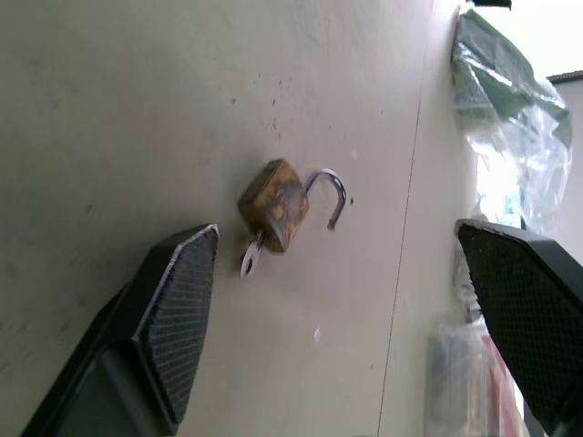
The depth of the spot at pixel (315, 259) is 16.1 cm.
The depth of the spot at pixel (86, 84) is 7.9 cm.
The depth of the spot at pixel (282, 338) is 14.0 cm.
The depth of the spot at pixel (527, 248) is 7.1 cm.
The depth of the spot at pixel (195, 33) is 10.5 cm.
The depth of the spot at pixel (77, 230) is 7.6 cm.
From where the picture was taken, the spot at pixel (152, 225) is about 9.1 cm away.
